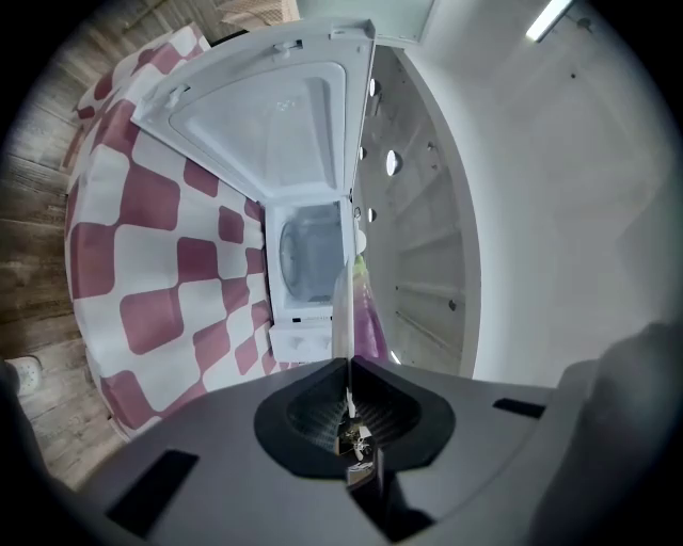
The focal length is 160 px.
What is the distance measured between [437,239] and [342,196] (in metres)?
3.388

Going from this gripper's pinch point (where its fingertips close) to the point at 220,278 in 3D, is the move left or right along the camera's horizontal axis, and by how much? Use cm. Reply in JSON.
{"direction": "left", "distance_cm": 23.2}

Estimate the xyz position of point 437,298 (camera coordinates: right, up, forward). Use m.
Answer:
(1.962, -0.507, 3.095)

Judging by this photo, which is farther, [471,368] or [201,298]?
[471,368]

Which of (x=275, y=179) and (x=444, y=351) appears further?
(x=444, y=351)

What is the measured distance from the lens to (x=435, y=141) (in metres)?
2.398

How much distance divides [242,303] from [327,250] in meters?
0.418

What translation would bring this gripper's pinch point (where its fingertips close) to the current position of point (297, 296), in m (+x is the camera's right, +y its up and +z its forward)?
(-0.166, -0.025, 0.422)

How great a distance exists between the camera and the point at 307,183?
0.325 metres

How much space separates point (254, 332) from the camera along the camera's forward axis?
344 millimetres

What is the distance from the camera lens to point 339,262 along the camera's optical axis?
0.671 metres

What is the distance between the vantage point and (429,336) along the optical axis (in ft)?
10.816

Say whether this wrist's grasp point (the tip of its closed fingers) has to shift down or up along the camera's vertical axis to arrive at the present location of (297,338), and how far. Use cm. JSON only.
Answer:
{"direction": "down", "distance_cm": 11.4}

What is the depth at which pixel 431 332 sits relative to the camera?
326.5cm

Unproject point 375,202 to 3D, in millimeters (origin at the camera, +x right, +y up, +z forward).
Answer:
(1088, 2498, 5245)

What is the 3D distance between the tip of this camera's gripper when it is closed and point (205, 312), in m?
0.247

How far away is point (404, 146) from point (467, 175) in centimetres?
328.1

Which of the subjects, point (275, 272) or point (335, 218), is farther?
point (335, 218)

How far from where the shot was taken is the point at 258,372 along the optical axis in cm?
32.8

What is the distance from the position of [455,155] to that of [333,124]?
185.0 cm

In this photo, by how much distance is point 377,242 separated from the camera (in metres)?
5.334

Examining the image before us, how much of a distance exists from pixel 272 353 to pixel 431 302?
3608 mm

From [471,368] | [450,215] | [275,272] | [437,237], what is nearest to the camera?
[275,272]

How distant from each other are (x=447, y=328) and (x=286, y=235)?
3325 millimetres

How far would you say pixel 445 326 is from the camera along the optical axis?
2786mm

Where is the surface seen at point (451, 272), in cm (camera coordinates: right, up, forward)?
(204.2, 3.0, 270.9)

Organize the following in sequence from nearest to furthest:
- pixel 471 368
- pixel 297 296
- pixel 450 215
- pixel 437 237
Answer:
pixel 297 296 < pixel 471 368 < pixel 450 215 < pixel 437 237
